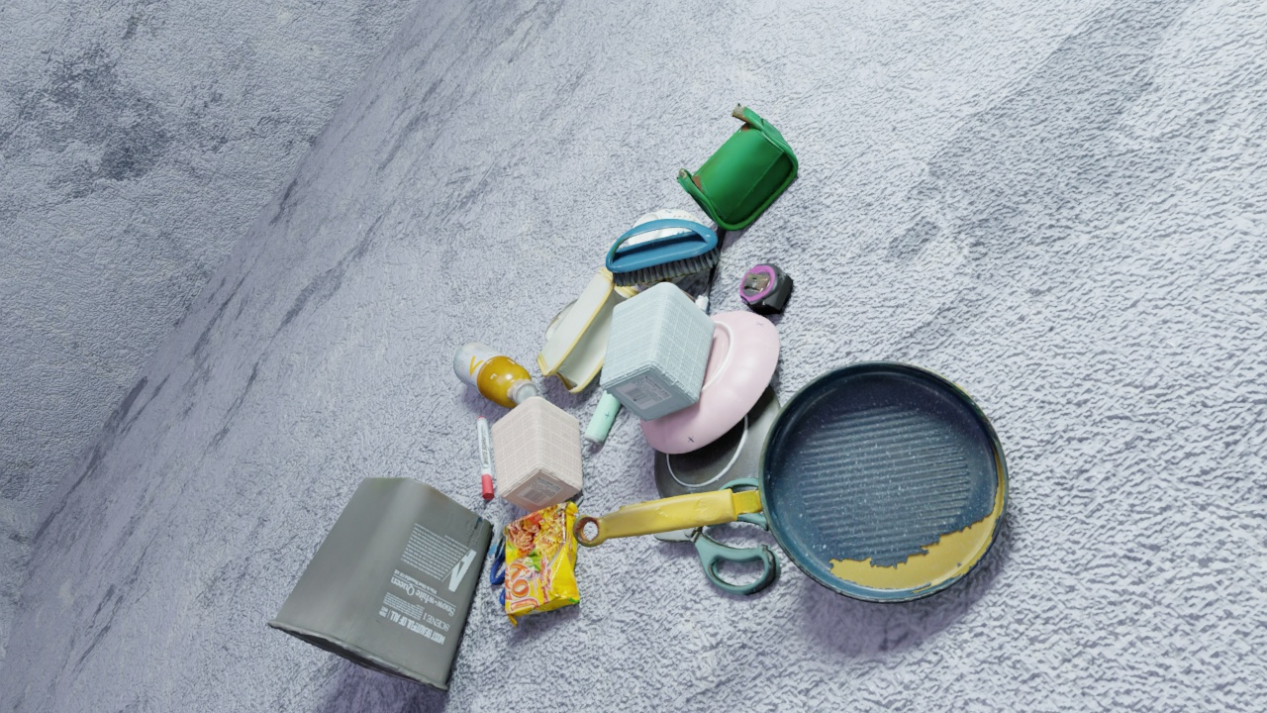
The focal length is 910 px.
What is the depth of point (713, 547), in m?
0.912
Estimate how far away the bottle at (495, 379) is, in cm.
131.7
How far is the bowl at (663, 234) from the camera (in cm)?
119.6
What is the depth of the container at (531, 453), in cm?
113.6
